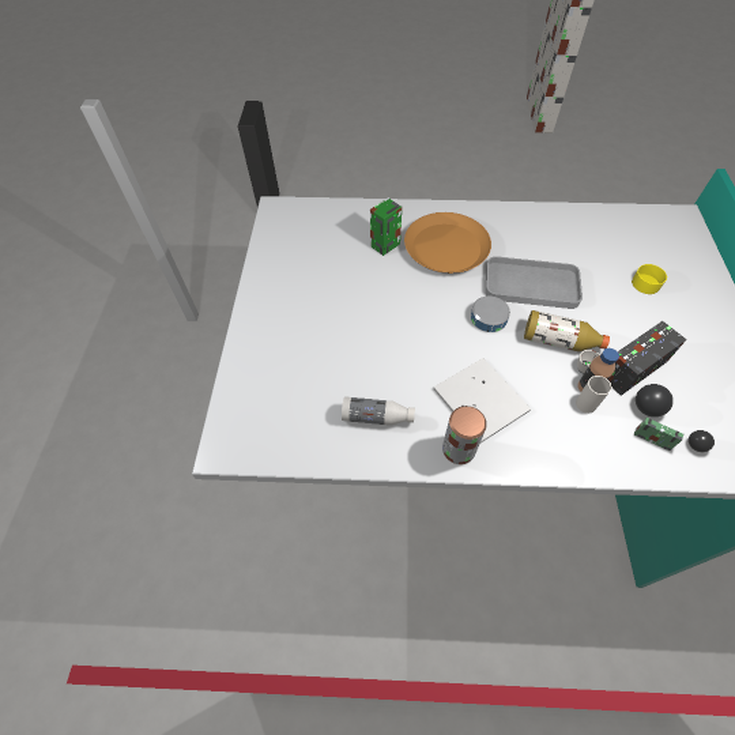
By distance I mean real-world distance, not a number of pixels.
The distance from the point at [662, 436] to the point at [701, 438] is 7.1 cm.
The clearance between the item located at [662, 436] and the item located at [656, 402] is 2.5 cm.
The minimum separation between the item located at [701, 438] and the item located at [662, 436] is 2.5 cm.
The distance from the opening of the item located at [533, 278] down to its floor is 1.8 cm.
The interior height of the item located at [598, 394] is 7.1 cm.
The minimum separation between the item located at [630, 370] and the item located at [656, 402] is 1.6 cm.
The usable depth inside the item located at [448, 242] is 2.1 cm.
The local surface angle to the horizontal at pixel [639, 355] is 0°.
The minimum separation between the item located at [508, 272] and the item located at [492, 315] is 1.6 cm.
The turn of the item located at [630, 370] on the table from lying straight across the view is 34°.
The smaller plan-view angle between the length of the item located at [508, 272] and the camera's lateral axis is 9°.
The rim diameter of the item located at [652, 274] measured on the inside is 6.3 cm.
